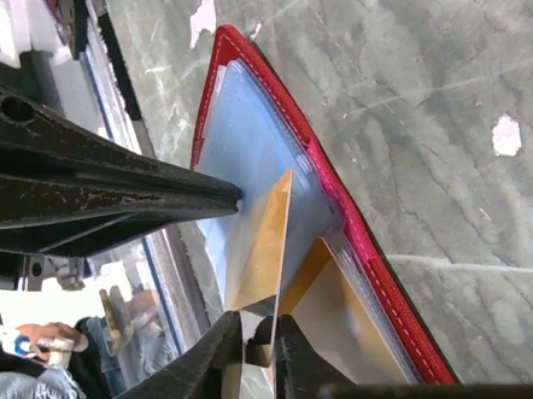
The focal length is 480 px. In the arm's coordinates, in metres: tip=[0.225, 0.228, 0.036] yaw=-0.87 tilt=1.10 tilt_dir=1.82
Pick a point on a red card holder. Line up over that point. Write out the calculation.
Red card holder: at (230, 45)
Spot straight below the gripper: (323, 299)
Gap right in the picture ≈ -0.067 m
Gap up in the picture ≈ 0.075 m
Picture right, in the arm's axes = (cos(yaw), sin(yaw)) = (cos(-0.87), sin(-0.87)) = (0.645, -0.764)
Picture up, in the arm's axes = (-sin(yaw), cos(yaw)) = (0.764, 0.645)
Move = gap right * picture right + gap up * picture up = -0.067 * (0.645, -0.764) + 0.075 * (0.764, 0.645) = (0.014, 0.100) m
Goal = tip + move = (0.225, 0.228) + (0.014, 0.100) = (0.239, 0.328) m
Length of the move = sqrt(0.014^2 + 0.100^2) = 0.101 m
Lined up before moving (within 0.02 m)? 0.101 >= 0.02, so no
